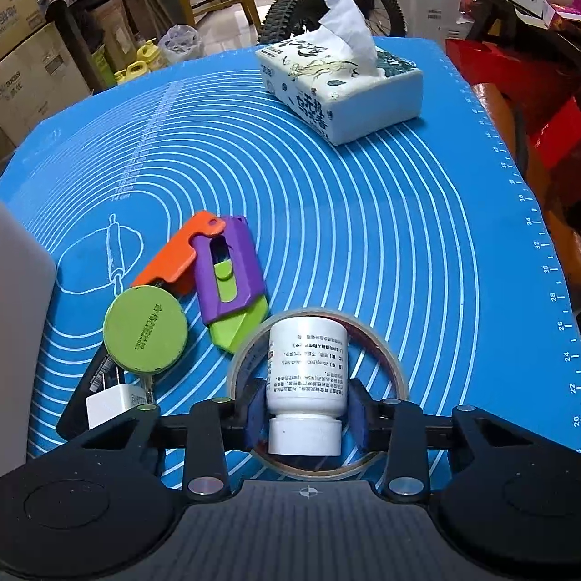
[request] Pushing a blind up over this picture from the bottom, which disappears first: the white pill bottle located at (x=308, y=367) or the purple-and-orange cutter?
[reply] The white pill bottle.
[request] To push the green round case located at (x=144, y=329) off the farther of the photo's left and right edges, which side of it do I poke, right or left?
[reply] Left.
